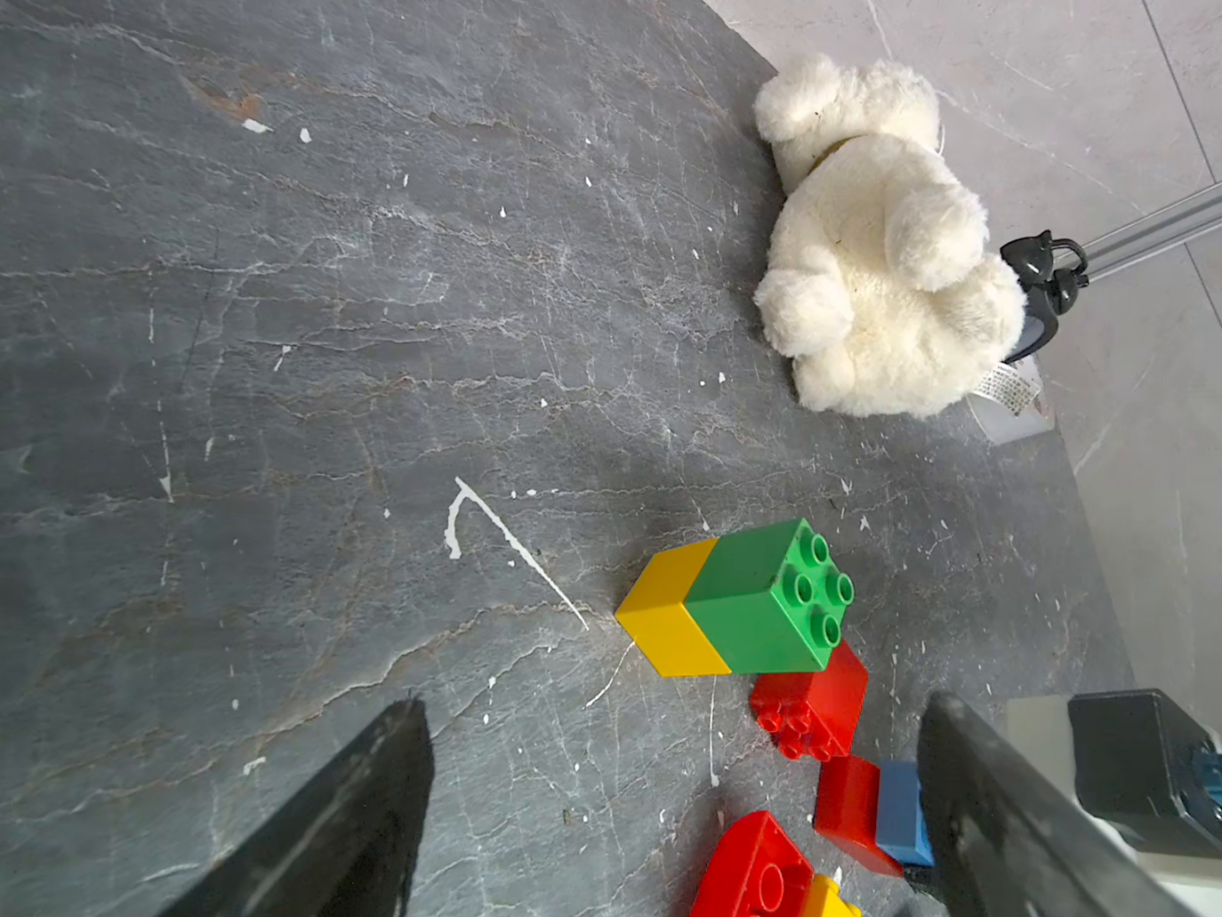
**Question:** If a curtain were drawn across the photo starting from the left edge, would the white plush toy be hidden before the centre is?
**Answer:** No.

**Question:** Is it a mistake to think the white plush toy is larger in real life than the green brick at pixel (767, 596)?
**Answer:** No.

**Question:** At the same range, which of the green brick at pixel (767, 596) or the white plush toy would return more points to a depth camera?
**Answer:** The white plush toy.

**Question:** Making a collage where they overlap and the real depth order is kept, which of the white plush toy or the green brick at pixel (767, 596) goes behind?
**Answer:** The white plush toy.

